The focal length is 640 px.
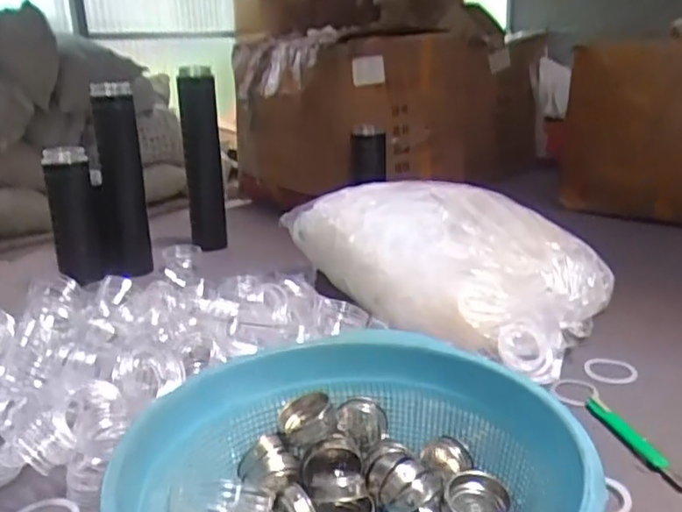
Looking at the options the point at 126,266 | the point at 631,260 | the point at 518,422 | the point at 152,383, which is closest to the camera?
the point at 518,422

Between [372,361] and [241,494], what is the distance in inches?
6.15

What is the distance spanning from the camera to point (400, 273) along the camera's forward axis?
2.760 feet

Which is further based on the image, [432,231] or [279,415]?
[432,231]

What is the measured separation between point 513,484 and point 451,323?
13.27 inches

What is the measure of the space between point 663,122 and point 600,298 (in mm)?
670

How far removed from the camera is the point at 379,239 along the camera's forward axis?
903 mm

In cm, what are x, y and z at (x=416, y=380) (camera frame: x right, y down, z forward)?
(6.0, 9.9, 51.0)

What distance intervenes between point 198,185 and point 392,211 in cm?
47.4

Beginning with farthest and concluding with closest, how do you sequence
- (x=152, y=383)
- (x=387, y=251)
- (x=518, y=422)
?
(x=387, y=251), (x=152, y=383), (x=518, y=422)

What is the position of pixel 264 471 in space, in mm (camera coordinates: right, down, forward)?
(-56, 158, 472)

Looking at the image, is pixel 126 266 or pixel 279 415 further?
pixel 126 266

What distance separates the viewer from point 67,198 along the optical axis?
3.427 feet

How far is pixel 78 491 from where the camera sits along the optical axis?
0.561 m

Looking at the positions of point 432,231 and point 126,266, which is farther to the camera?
point 126,266

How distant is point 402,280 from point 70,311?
1.407ft

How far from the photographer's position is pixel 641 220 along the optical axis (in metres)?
1.350

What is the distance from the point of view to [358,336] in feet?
1.737

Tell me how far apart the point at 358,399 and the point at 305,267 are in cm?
60.2

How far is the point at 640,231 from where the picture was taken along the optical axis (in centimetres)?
133.9

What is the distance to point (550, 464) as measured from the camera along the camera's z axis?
0.440 meters

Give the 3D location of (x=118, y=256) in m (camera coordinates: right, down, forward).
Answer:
(-0.410, 0.001, 1.186)

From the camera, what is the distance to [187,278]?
91.0 centimetres
